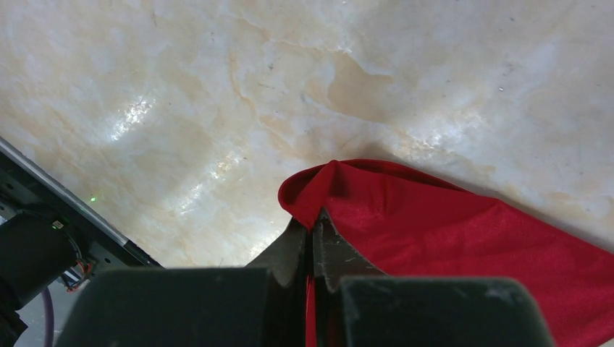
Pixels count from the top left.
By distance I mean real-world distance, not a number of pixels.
distance from the point at (305, 176) to the point at (108, 176): 6.5 inches.
measured depth of the point at (119, 77): 7.5 inches.
the point at (400, 118) camera range: 6.3 inches.
the point at (257, 148) distance from viewpoint: 7.5 inches.
camera depth of the point at (305, 176): 7.3 inches.
the point at (352, 14) observed depth: 5.5 inches.
depth at the point at (108, 176): 9.5 inches.
the point at (341, 55) z distance from camera: 5.9 inches.
